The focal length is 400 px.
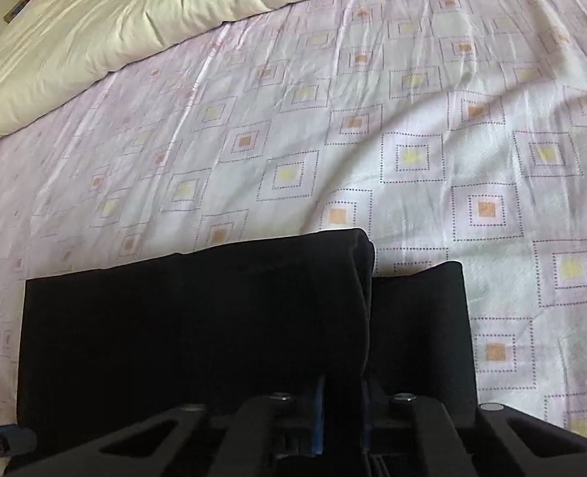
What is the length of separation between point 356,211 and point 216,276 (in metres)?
0.096

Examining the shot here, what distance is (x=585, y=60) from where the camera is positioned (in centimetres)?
22.7

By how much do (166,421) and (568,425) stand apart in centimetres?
17.3

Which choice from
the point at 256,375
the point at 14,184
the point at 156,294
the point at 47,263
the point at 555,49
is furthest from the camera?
the point at 14,184

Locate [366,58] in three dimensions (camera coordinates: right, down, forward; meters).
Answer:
(0.058, -0.156, 0.315)

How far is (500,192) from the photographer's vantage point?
0.685 feet

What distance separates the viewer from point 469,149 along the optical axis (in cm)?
23.0

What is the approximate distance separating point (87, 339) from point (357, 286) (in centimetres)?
17.5

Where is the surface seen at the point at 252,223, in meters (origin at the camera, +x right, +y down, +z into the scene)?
(-0.028, -0.011, 0.268)

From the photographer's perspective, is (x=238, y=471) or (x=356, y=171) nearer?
(x=238, y=471)

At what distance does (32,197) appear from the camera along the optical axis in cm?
43.5

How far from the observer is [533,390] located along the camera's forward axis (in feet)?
0.503

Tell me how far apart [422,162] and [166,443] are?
219 mm

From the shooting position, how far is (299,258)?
0.168 m

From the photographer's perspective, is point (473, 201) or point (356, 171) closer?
point (473, 201)

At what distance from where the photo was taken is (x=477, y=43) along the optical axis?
28.0cm

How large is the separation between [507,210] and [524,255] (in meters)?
0.030

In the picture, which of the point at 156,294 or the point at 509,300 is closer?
the point at 509,300

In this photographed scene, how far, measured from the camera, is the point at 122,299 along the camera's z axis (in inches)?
8.54

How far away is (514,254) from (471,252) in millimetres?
24

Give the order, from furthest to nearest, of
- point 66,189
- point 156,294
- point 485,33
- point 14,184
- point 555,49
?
point 14,184 → point 66,189 → point 485,33 → point 555,49 → point 156,294

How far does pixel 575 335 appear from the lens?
0.511ft

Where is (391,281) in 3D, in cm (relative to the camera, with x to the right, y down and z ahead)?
(5.1, 2.2, 20.1)
